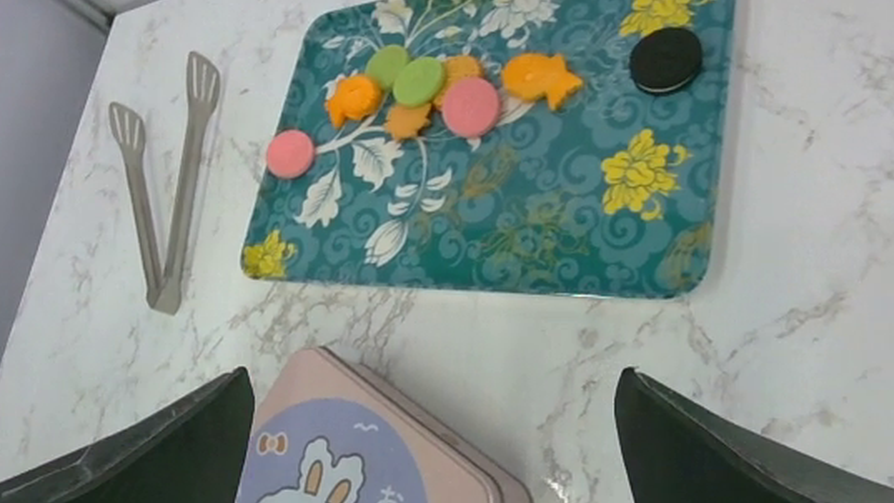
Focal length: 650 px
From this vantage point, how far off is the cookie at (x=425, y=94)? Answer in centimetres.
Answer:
50.1 centimetres
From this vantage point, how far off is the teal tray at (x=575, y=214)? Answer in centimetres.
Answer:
43.3 centimetres
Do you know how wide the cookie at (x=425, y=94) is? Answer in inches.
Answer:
1.7 inches
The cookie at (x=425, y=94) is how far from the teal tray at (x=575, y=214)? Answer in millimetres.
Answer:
158 millimetres
